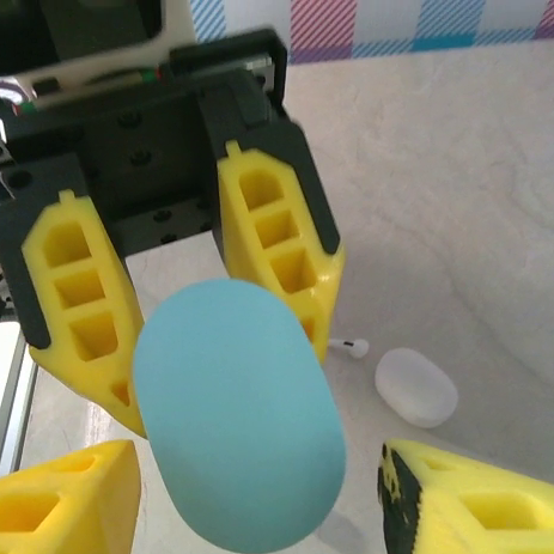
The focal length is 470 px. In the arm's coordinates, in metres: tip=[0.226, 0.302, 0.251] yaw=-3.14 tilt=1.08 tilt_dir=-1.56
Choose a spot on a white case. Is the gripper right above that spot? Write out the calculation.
White case: pixel (415, 387)
Going straight down, the gripper lands at: (259, 466)
Error right in the picture ~ 0.106 m
Error up in the picture ~ 0.108 m
Picture right, in the arm's axes = (cos(yaw), sin(yaw)) = (cos(-3.14), sin(-3.14)) = (-1.000, -0.002)
Picture up, in the arm's axes = (-sin(yaw), cos(yaw)) = (0.002, -1.000)
Move = error right * picture right + error up * picture up = 0.106 * (-1.000, -0.002) + 0.108 * (0.002, -1.000) = (-0.106, -0.108) m
Goal = tip + move = (0.226, 0.302) + (-0.106, -0.108) = (0.120, 0.194) m
Length of the move = sqrt((-0.106)**2 + (-0.108)**2) = 0.151 m
Lined up (within 0.02 m)? 0.151 >= 0.02, so no
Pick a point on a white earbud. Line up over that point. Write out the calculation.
White earbud: pixel (351, 348)
Going straight down, the gripper lands at: (259, 466)
Error right in the picture ~ 0.068 m
Error up in the picture ~ 0.147 m
Picture right, in the arm's axes = (cos(yaw), sin(yaw)) = (cos(-3.14), sin(-3.14)) = (-1.000, -0.002)
Picture up, in the arm's axes = (-sin(yaw), cos(yaw)) = (0.002, -1.000)
Move = error right * picture right + error up * picture up = 0.068 * (-1.000, -0.002) + 0.147 * (0.002, -1.000) = (-0.068, -0.147) m
Goal = tip + move = (0.226, 0.302) + (-0.068, -0.147) = (0.158, 0.155) m
Length of the move = sqrt((-0.068)**2 + (-0.147)**2) = 0.162 m
Already lined up (within 0.02 m)? 0.162 >= 0.02, so no
